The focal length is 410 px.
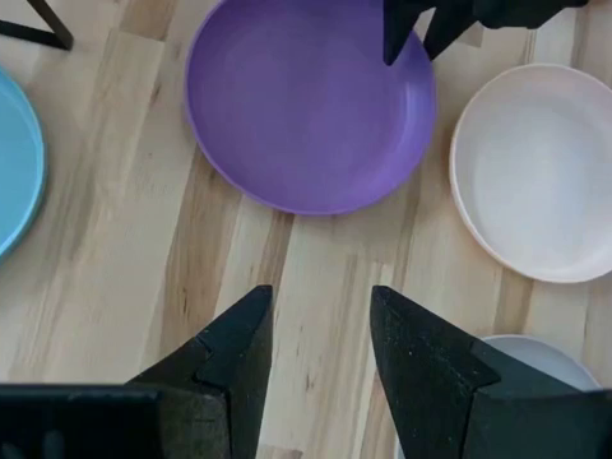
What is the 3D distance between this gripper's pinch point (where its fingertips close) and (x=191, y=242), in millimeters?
225

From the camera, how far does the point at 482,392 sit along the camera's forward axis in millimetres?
58

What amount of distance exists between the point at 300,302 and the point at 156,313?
10.9 cm

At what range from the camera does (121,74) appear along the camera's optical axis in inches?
12.62

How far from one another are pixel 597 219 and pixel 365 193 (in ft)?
0.715

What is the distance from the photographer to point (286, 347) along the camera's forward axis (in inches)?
12.48

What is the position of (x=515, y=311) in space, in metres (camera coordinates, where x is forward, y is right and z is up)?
(0.352, 0.176, -0.069)

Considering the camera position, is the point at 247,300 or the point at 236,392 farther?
the point at 247,300

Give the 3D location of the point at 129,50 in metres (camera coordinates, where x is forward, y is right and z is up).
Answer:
(0.324, -0.141, 0.143)

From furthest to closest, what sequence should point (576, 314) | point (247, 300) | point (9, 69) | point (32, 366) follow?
point (576, 314)
point (9, 69)
point (32, 366)
point (247, 300)

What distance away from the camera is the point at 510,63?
1.247 feet

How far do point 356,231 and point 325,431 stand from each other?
15.7 cm

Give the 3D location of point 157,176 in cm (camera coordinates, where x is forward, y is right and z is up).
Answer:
(31.6, -11.5, 4.1)

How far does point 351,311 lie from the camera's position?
329 mm

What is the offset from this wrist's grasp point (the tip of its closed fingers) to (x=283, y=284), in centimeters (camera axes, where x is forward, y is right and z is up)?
(21.3, -2.3, -2.3)

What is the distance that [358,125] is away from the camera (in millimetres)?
344

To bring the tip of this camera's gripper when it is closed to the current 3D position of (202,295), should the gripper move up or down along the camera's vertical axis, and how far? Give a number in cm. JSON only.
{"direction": "down", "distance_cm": 3.0}

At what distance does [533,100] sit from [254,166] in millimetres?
258

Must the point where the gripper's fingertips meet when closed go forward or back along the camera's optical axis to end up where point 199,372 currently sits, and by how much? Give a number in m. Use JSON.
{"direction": "back", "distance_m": 0.049}

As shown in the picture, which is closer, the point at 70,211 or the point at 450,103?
the point at 70,211

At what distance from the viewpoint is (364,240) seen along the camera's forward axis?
33.8 centimetres

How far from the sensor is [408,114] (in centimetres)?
34.8

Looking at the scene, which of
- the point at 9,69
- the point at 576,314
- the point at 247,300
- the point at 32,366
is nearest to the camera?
the point at 247,300

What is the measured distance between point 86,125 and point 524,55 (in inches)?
15.13

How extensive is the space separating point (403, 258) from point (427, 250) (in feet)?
0.073

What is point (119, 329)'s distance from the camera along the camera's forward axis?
0.298m

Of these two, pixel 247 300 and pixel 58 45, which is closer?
pixel 247 300
